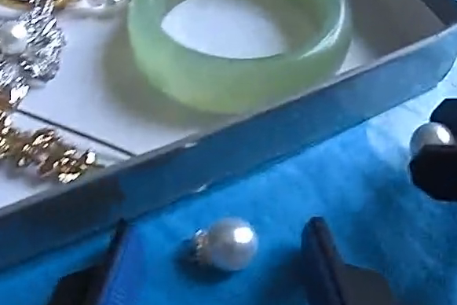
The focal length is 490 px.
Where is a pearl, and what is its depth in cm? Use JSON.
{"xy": [226, 248], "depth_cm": 12.0}
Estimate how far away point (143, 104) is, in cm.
16.0
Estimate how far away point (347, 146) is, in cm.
15.1
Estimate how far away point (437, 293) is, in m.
0.120
